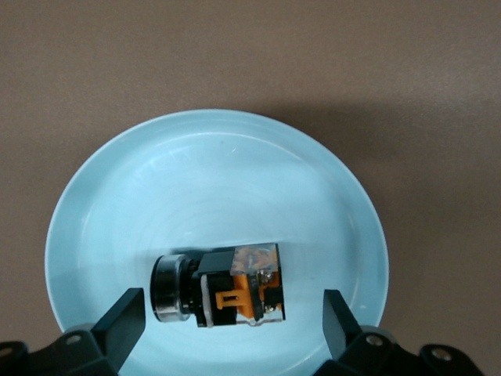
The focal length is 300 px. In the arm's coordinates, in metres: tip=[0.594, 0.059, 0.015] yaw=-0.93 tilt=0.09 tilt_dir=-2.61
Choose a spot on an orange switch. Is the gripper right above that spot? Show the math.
Orange switch: pixel (227, 286)
Where the gripper would land: (233, 306)
Gap right in the image ≈ -0.001 m
Gap up in the image ≈ 0.019 m
Image right, in the arm's axes = (cos(yaw), sin(yaw)) = (cos(-0.93), sin(-0.93)) = (0.598, -0.802)
Image up, in the arm's axes = (-sin(yaw), cos(yaw)) = (0.802, 0.598)
Move = gap right * image right + gap up * image up = -0.001 * (0.598, -0.802) + 0.019 * (0.802, 0.598) = (0.015, 0.012) m
Target = tip + move = (0.594, 0.059) + (0.015, 0.012) = (0.609, 0.071) m
Distance to move = sqrt(0.015^2 + 0.012^2) = 0.019 m
Lined up (within 0.02 m)? 0.019 < 0.02, so yes
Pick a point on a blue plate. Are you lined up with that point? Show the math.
Blue plate: pixel (86, 196)
Where the gripper would land: (233, 306)
Gap right in the image ≈ -0.075 m
Gap up in the image ≈ 0.061 m
Image right, in the arm's axes = (cos(yaw), sin(yaw)) = (cos(-0.93), sin(-0.93)) = (0.598, -0.802)
Image up, in the arm's axes = (-sin(yaw), cos(yaw)) = (0.802, 0.598)
Move = gap right * image right + gap up * image up = -0.075 * (0.598, -0.802) + 0.061 * (0.802, 0.598) = (0.004, 0.097) m
Target = tip + move = (0.594, 0.059) + (0.004, 0.097) = (0.598, 0.156) m
Distance to move = sqrt(0.004^2 + 0.097^2) = 0.097 m
Lined up (within 0.02 m)? 0.097 >= 0.02, so no
